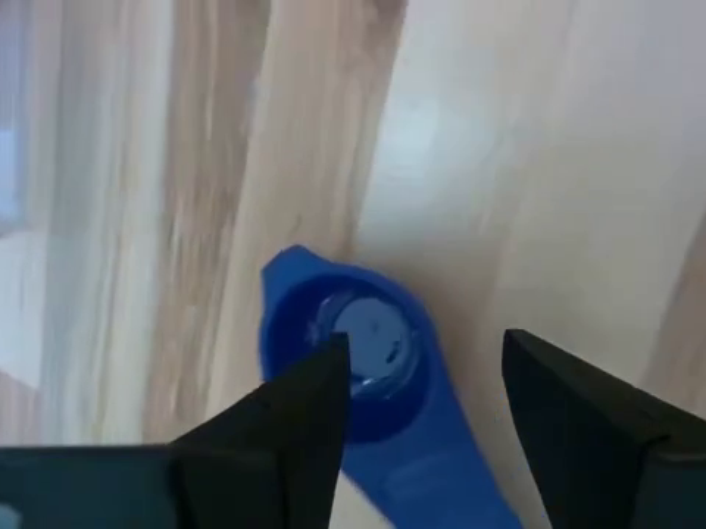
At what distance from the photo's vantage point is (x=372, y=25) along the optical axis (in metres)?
0.14

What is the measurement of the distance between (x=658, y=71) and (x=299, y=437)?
0.389 feet

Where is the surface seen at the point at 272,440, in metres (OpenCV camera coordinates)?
(-0.010, 0.022, 0.060)

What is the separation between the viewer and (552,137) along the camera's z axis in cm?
12.4

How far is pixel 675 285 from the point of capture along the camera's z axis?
11.8 cm

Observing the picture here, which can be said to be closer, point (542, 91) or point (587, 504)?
point (587, 504)

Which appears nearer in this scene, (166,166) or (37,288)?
(166,166)

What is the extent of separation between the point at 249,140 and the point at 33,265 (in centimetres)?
12.2

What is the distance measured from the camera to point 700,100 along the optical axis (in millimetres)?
110

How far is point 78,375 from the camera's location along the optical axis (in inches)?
8.32

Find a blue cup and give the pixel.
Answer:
[358, 359]

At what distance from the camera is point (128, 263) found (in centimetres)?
19.0

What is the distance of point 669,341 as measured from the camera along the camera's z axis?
0.394ft

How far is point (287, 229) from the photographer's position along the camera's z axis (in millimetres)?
160

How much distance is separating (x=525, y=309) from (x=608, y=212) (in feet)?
0.11

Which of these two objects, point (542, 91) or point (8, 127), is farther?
point (8, 127)

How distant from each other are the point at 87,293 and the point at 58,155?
0.184 ft

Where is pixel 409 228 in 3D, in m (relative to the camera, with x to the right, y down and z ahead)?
(0.017, -0.011, 0.143)
